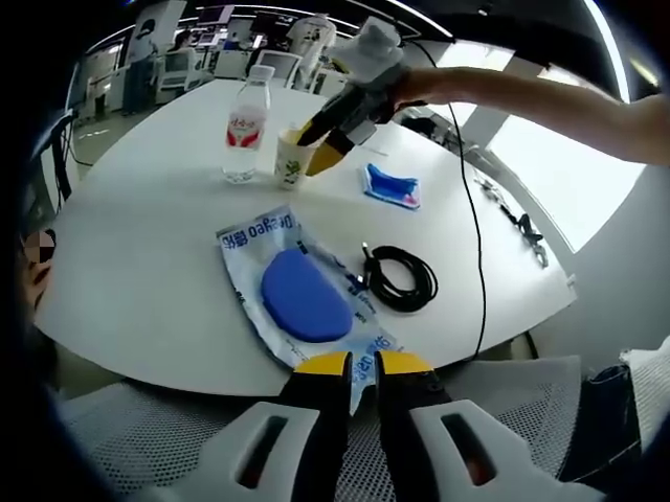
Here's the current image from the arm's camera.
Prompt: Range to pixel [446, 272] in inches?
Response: Its depth is about 14.4 in.

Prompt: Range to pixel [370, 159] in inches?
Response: Its depth is about 21.0 in.

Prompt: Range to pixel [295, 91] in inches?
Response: Its depth is about 31.3 in.

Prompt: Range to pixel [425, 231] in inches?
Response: Its depth is about 16.4 in.

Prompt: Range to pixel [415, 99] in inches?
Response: Its depth is about 8.2 in.

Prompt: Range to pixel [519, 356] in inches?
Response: Its depth is about 57.8 in.

